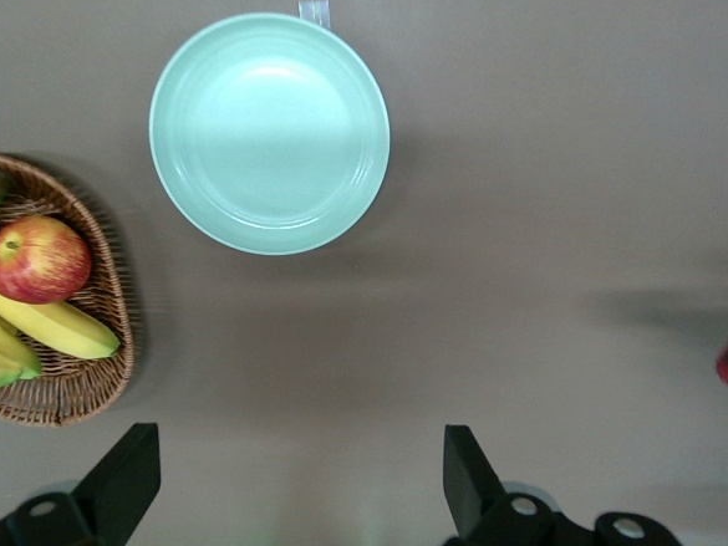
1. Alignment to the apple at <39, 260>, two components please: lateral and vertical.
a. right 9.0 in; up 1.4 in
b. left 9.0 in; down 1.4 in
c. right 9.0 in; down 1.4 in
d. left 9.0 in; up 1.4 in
d.
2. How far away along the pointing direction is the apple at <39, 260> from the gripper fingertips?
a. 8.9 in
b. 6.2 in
a.
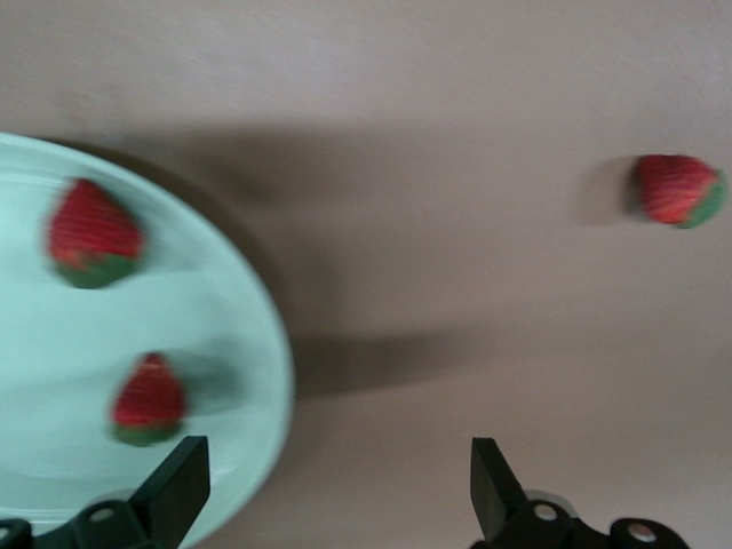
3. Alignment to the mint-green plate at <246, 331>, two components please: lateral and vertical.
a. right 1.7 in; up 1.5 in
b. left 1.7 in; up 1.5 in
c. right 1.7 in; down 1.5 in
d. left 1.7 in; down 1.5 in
b.
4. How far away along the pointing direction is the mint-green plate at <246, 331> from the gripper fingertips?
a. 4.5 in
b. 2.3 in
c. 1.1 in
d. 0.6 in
c.
